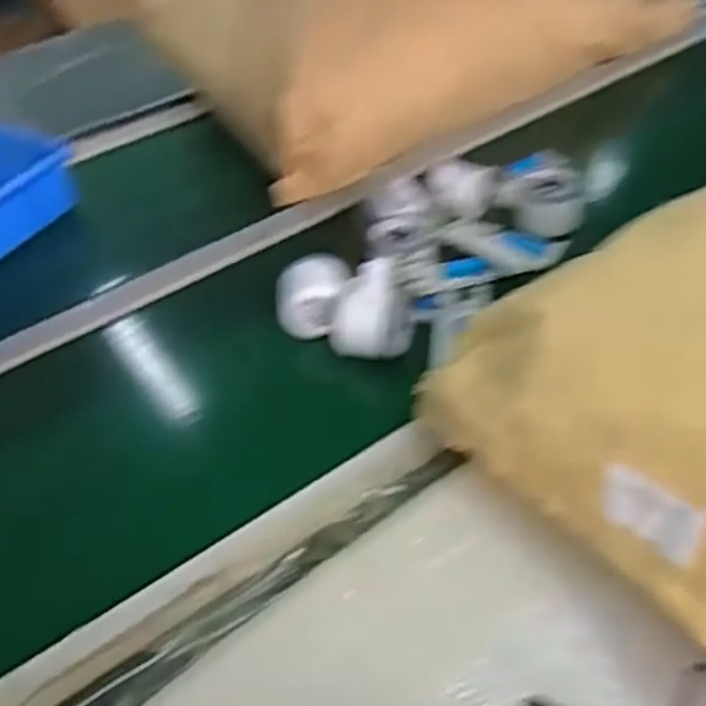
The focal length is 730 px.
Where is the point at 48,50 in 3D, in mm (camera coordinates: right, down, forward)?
(-499, -491, 1252)

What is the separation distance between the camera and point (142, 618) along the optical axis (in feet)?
1.582

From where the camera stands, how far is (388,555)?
50.1cm

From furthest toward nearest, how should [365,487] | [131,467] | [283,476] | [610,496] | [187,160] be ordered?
[187,160], [283,476], [131,467], [365,487], [610,496]

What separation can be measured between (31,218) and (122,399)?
0.280m

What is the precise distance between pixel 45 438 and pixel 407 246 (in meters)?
0.406

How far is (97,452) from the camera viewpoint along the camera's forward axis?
30.02 inches

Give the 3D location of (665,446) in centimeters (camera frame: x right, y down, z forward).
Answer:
(17.2, 5.1, 39.7)

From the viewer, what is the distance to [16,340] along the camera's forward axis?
764mm

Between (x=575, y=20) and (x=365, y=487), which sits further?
(x=575, y=20)

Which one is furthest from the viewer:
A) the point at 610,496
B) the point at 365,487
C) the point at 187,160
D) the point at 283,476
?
the point at 187,160

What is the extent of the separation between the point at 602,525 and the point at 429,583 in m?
0.123

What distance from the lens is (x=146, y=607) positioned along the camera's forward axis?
48.9cm

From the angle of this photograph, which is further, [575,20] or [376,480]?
[575,20]

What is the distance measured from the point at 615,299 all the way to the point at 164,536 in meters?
0.554

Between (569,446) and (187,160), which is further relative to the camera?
(187,160)

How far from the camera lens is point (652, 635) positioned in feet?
1.346

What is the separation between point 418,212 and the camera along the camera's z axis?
73.8cm

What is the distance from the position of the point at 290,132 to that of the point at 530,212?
26.9cm

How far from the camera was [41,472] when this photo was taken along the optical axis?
28.57 inches

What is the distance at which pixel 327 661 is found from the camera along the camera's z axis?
0.452 m

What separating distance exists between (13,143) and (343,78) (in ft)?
1.658

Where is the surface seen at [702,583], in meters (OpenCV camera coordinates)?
(0.185, 0.122, 0.377)
